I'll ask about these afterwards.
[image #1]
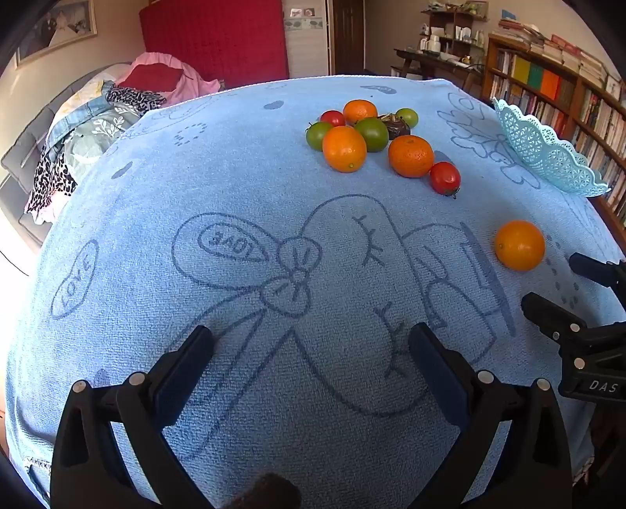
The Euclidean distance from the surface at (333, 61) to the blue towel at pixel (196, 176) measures 350.0cm.
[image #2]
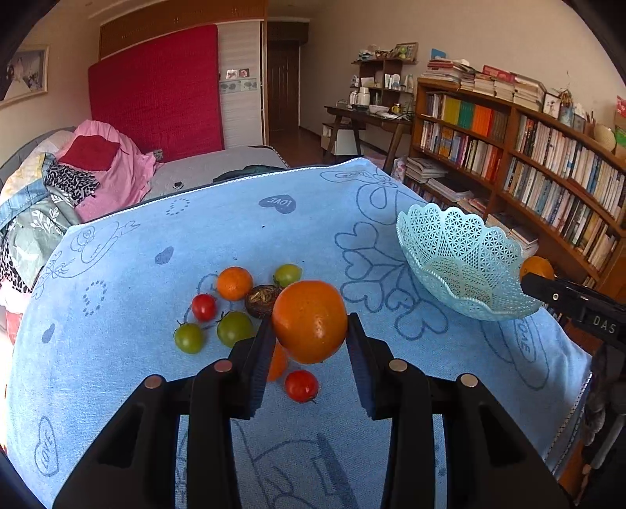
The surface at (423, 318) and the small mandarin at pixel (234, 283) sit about 20.5cm from each other.
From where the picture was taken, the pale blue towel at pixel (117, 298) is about 23.8cm away.
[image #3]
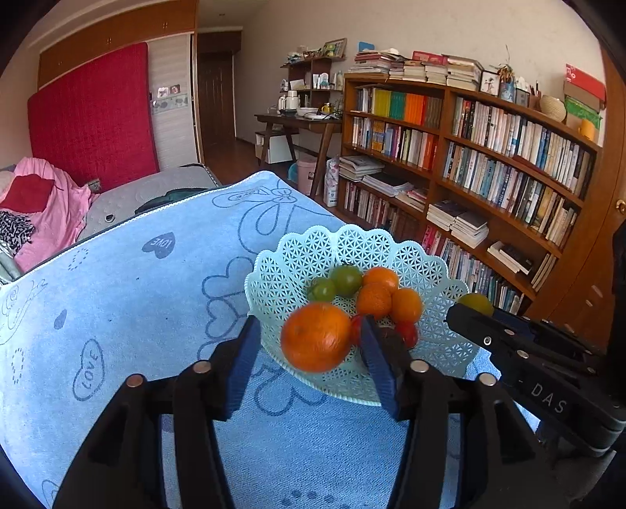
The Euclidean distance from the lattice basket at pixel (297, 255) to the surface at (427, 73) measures 129.0cm.
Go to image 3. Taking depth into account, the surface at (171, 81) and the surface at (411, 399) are 353.8cm apart.
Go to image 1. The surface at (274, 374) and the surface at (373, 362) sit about 4.6cm from each other.
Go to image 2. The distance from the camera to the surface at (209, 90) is 213.6cm.
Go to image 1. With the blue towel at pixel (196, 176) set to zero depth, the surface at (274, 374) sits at -9.5cm.
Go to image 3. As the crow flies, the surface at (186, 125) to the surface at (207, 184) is 188.2cm.
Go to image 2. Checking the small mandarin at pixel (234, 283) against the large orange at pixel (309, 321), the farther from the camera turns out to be the small mandarin.
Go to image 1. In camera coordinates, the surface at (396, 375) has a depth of 9.8cm.
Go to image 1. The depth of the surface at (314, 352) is 10.7cm.
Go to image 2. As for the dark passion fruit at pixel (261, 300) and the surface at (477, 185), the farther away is the surface at (477, 185).
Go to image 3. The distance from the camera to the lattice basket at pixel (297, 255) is 26.6cm.
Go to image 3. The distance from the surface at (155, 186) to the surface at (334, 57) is 182.6cm.
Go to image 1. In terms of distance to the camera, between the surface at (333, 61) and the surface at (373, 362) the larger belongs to the surface at (333, 61).
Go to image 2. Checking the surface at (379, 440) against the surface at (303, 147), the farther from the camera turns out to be the surface at (303, 147).
